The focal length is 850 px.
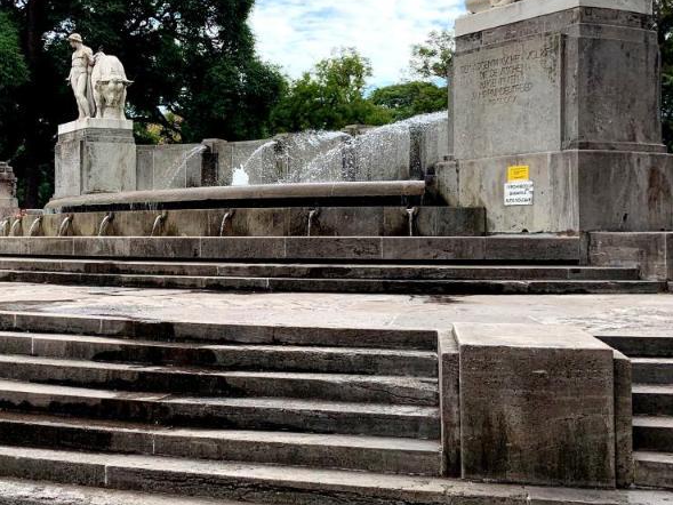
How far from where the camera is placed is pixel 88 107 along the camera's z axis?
71.4ft

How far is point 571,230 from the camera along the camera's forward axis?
1042cm

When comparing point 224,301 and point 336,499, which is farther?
point 224,301

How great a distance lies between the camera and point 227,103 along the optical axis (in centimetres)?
3381

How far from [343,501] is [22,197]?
35368mm

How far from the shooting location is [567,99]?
10.7m

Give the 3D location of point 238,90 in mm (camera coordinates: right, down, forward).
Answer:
(-3971, -6505, 33916)

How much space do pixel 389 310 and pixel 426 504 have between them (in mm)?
2901

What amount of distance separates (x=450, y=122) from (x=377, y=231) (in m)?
2.65

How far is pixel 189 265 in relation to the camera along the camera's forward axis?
9521 mm

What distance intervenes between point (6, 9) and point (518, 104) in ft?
87.2

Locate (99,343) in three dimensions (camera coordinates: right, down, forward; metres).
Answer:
(-1.58, 0.61, 5.58)

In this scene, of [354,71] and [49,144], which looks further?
[354,71]

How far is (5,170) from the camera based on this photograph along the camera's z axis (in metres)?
28.0

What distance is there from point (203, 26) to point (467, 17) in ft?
80.7

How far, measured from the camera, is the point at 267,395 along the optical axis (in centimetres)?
512

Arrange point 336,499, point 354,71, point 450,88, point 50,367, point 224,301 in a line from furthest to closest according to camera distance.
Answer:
1. point 354,71
2. point 450,88
3. point 224,301
4. point 50,367
5. point 336,499

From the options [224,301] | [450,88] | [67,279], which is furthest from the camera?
[450,88]

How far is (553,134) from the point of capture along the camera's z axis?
10857 mm

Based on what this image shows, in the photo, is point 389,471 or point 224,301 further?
point 224,301

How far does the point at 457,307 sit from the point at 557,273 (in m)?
2.40

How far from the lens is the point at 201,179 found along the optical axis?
20.0m

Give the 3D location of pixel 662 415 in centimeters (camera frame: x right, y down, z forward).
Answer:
(171, 86, 493)
